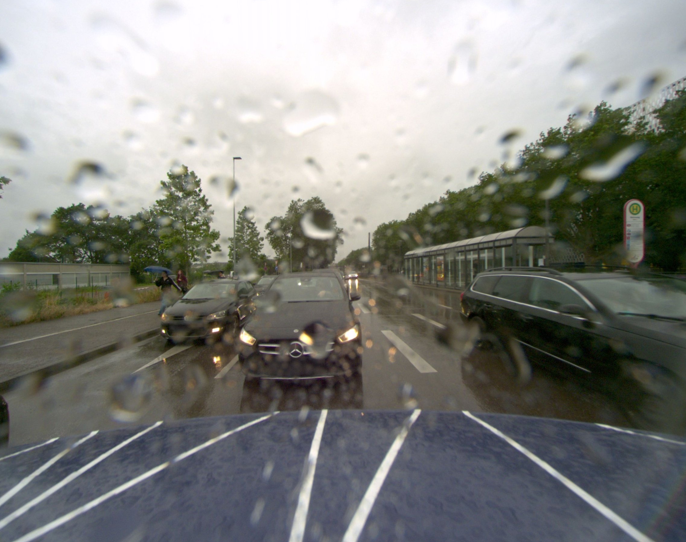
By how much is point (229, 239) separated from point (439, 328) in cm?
2718

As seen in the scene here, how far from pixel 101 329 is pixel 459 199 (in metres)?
66.1

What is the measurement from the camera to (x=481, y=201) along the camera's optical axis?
37697 millimetres

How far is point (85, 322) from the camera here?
8.34m

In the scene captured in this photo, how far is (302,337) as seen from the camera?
11.4 feet

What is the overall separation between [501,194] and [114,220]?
242ft

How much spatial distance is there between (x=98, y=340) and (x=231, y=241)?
2497cm

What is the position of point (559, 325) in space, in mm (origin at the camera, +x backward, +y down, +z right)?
(-3459, 649, 2555)

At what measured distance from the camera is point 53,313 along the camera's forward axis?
319 inches

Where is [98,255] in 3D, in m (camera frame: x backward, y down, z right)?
(-53.62, -3.25, -50.76)

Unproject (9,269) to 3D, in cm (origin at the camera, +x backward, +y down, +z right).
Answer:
(-3134, -19, -4141)

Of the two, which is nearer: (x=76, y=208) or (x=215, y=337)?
(x=215, y=337)

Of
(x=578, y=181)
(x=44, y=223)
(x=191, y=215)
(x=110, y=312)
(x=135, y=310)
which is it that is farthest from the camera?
(x=44, y=223)

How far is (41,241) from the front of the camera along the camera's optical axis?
4969 cm

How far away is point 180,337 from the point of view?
18.3 ft

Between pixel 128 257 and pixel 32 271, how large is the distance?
2494cm

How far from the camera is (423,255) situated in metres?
23.6

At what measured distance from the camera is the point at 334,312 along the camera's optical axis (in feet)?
14.4

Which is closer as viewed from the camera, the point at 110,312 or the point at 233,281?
the point at 110,312

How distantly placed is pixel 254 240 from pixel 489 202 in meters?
29.5

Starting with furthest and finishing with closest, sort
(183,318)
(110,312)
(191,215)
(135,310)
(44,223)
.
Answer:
(44,223) → (191,215) → (135,310) → (110,312) → (183,318)

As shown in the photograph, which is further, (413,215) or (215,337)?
(413,215)

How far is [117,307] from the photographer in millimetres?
10982
